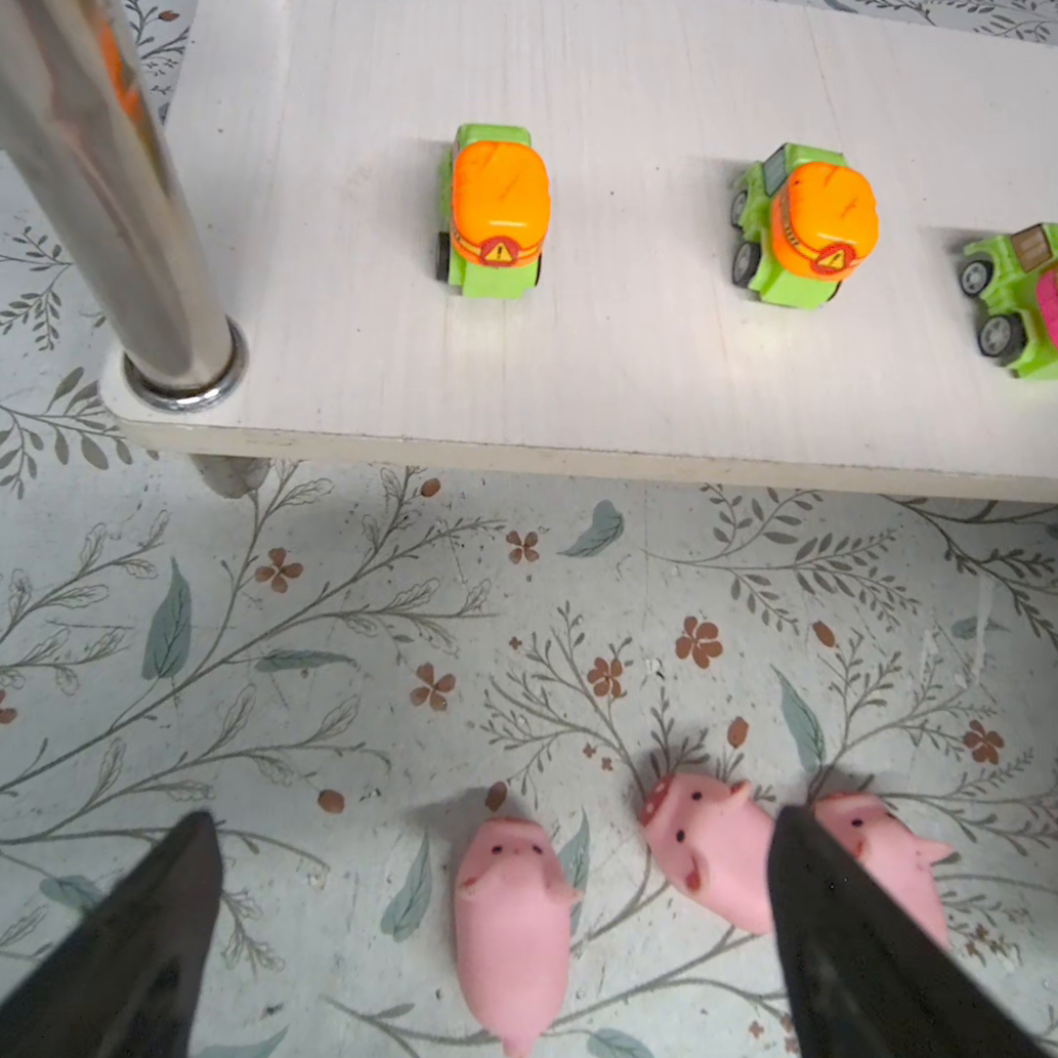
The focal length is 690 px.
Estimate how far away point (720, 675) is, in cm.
23.7
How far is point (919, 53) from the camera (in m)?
0.284
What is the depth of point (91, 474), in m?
0.232
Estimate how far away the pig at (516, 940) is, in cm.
17.7
